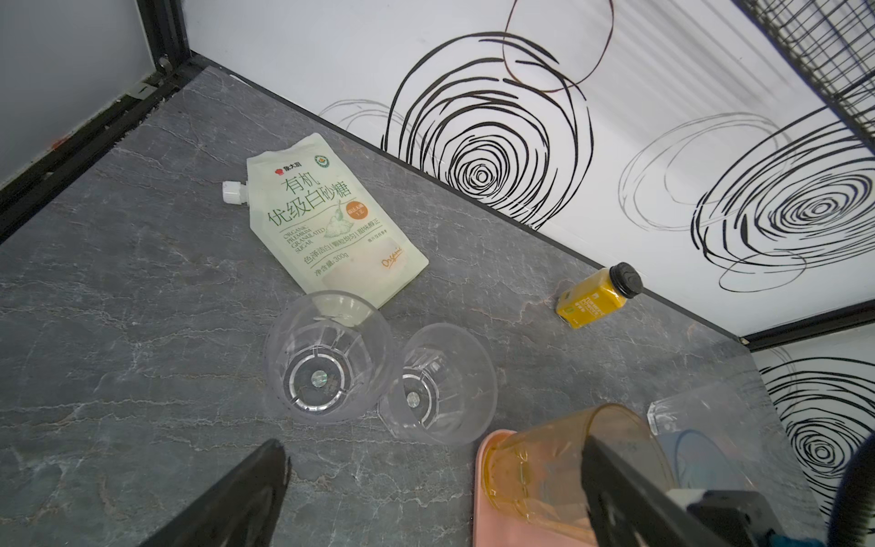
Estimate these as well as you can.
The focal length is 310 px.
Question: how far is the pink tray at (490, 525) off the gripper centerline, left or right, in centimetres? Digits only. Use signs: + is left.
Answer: -5.3

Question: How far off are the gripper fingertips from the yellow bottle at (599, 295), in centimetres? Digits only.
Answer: 37.0

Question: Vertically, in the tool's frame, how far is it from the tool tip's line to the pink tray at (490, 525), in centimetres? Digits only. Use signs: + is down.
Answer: 22.8

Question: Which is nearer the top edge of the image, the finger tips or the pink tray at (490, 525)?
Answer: the finger tips

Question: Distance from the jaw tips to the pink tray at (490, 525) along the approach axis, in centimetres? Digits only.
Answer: 9.5

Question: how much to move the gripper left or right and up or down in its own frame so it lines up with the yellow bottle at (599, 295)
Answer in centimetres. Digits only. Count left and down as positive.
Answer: [-21.7, 10.8]

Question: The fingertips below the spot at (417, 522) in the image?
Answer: no

